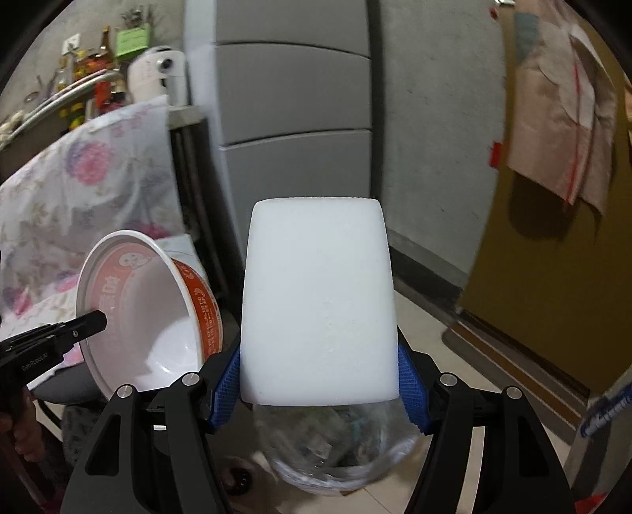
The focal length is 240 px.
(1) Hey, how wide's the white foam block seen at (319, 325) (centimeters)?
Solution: 6.6 cm
